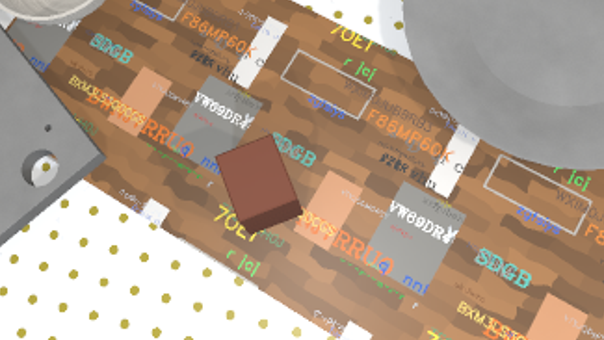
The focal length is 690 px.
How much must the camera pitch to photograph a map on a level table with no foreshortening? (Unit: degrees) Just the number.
14
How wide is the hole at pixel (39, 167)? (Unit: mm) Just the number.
29
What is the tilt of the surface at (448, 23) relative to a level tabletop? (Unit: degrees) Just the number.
19
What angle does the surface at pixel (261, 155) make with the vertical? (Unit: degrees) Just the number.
90
